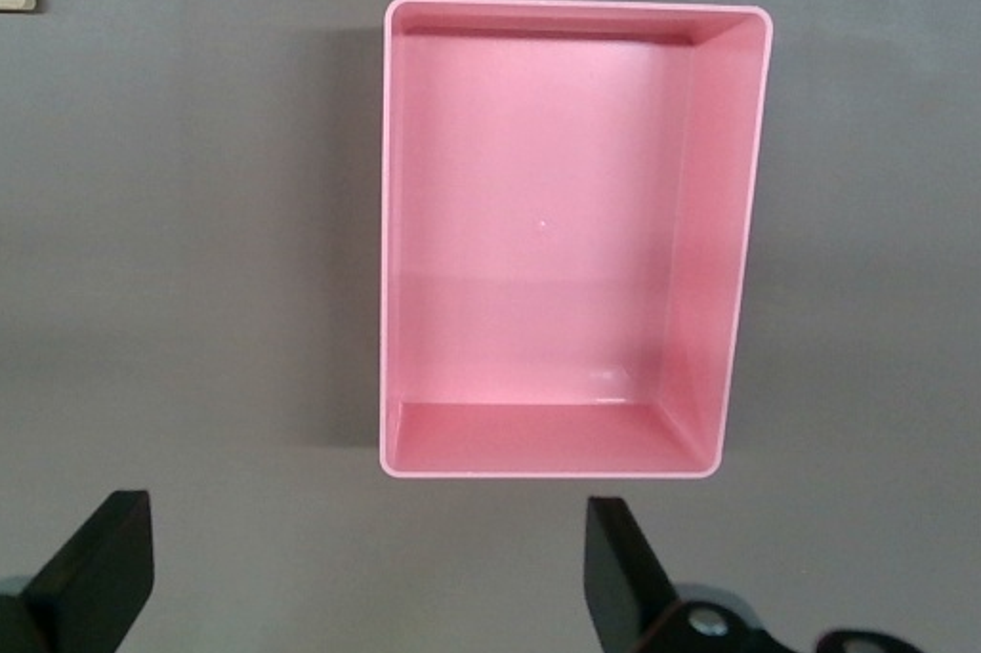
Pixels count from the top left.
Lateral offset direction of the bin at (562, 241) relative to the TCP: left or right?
Right.
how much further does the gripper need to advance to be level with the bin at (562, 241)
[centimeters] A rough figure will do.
Approx. 42 cm.
